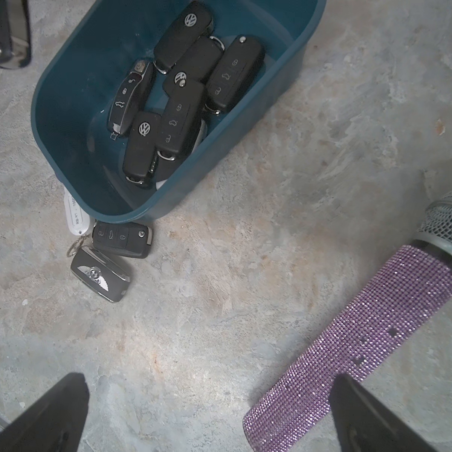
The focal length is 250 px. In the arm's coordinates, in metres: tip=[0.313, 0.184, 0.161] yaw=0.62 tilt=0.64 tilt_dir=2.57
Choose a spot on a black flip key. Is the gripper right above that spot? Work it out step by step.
Black flip key: pixel (240, 63)
Where the gripper would land: (250, 315)
Error right in the image ≈ -0.003 m
Error up in the image ≈ 0.217 m
Image right, in the arm's axes = (cos(yaw), sin(yaw)) = (cos(0.62), sin(0.62)) = (0.814, 0.581)
Image up, in the arm's axes = (-sin(yaw), cos(yaw)) = (-0.581, 0.814)
Move = error right · image right + error up · image up = -0.003 · (0.814, 0.581) + 0.217 · (-0.581, 0.814) = (-0.129, 0.175) m
Goal = tip + move = (0.313, 0.184) + (-0.129, 0.175) = (0.184, 0.359) m
Length of the move = √((-0.129)² + 0.175²) = 0.217 m
Lined up (within 0.02 m)? 0.217 ≥ 0.02, so no
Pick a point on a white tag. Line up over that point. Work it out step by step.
White tag: pixel (79, 222)
Where the gripper would land: (250, 315)
Error right in the image ≈ -0.188 m
Error up in the image ≈ 0.088 m
Image right, in the arm's axes = (cos(yaw), sin(yaw)) = (cos(0.62), sin(0.62)) = (0.814, 0.581)
Image up, in the arm's axes = (-sin(yaw), cos(yaw)) = (-0.581, 0.814)
Move = error right · image right + error up · image up = -0.188 · (0.814, 0.581) + 0.088 · (-0.581, 0.814) = (-0.204, -0.038) m
Goal = tip + move = (0.313, 0.184) + (-0.204, -0.038) = (0.109, 0.146) m
Length of the move = √((-0.204)² + (-0.038)²) = 0.208 m
Lined up already (within 0.02 m)? 0.208 ≥ 0.02, so no
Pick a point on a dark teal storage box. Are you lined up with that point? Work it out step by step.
Dark teal storage box: pixel (117, 35)
Where the gripper would land: (250, 315)
Error right in the image ≈ -0.122 m
Error up in the image ≈ 0.253 m
Image right, in the arm's axes = (cos(yaw), sin(yaw)) = (cos(0.62), sin(0.62)) = (0.814, 0.581)
Image up, in the arm's axes = (-sin(yaw), cos(yaw)) = (-0.581, 0.814)
Move = error right · image right + error up · image up = -0.122 · (0.814, 0.581) + 0.253 · (-0.581, 0.814) = (-0.246, 0.135) m
Goal = tip + move = (0.313, 0.184) + (-0.246, 0.135) = (0.067, 0.319) m
Length of the move = √((-0.246)² + 0.135²) = 0.281 m
Lined up (within 0.02 m)? 0.281 ≥ 0.02, so no
